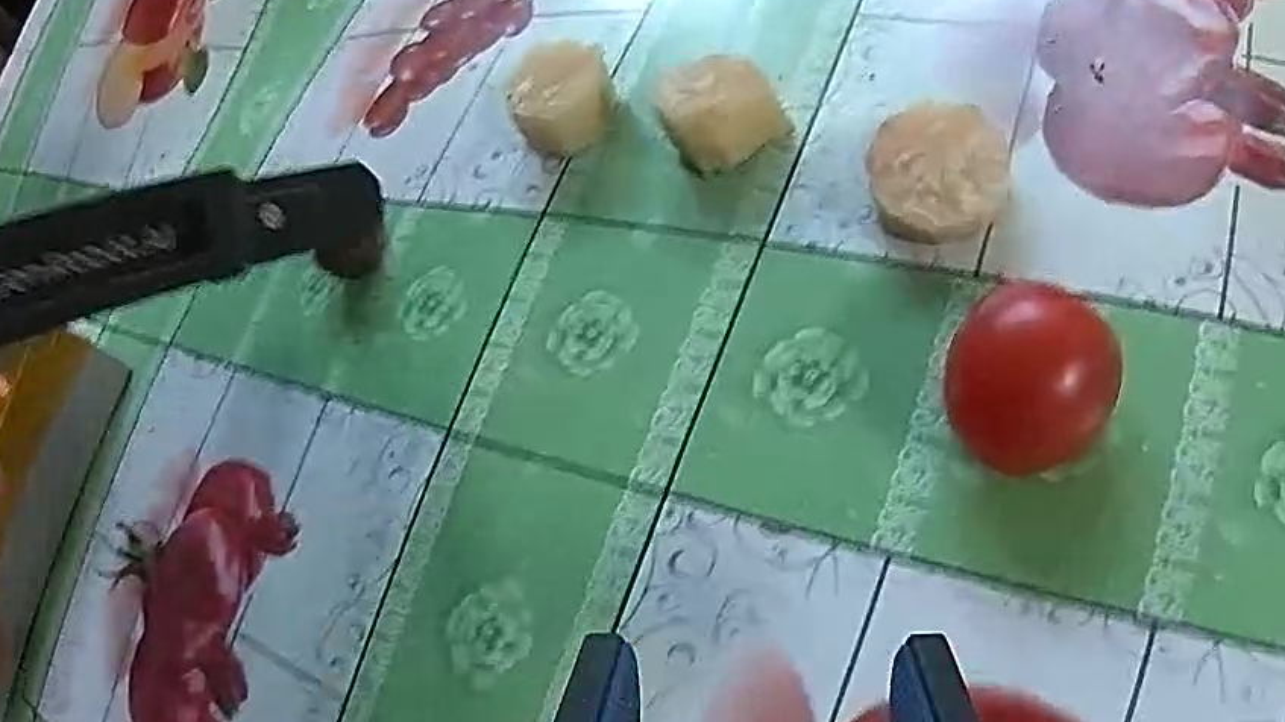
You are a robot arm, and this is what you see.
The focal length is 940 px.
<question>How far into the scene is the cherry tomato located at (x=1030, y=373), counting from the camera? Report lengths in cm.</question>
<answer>The cherry tomato located at (x=1030, y=373) sits about 14.6 cm away.</answer>
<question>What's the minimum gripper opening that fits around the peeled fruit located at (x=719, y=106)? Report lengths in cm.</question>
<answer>I'd estimate 2.5 cm.</answer>
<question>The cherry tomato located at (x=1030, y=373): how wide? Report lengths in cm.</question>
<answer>Close to 2.9 cm.</answer>
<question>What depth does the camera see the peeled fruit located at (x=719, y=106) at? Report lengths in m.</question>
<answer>About 0.196 m from the camera.</answer>
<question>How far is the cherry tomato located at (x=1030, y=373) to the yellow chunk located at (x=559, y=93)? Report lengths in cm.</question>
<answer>Close to 13.5 cm.</answer>
